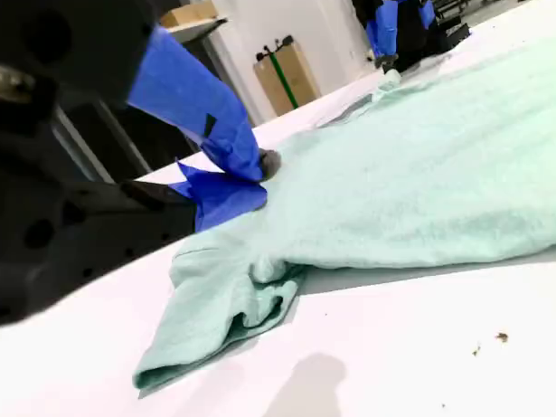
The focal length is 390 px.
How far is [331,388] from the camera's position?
0.12 meters

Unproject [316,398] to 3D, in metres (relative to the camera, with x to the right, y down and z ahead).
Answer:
(0.012, 0.064, 0.121)

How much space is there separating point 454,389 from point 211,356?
98 mm

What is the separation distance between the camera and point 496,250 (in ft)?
0.45

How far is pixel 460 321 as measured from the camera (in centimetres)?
12.2

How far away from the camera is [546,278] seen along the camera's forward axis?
121mm

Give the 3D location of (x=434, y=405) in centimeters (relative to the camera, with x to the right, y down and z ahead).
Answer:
(4.1, 5.6, 10.2)

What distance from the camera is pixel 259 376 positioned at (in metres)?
0.14

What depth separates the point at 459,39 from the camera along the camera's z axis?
1.804 ft

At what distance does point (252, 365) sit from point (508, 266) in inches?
3.91

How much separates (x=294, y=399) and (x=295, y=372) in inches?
0.42

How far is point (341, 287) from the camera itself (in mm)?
166

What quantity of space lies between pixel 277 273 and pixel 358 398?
0.257ft

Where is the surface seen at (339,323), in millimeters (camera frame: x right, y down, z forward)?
(23, 47, 145)

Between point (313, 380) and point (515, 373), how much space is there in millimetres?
59

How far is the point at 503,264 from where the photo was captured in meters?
0.14

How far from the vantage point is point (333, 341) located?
139mm

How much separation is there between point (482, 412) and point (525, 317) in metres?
0.04
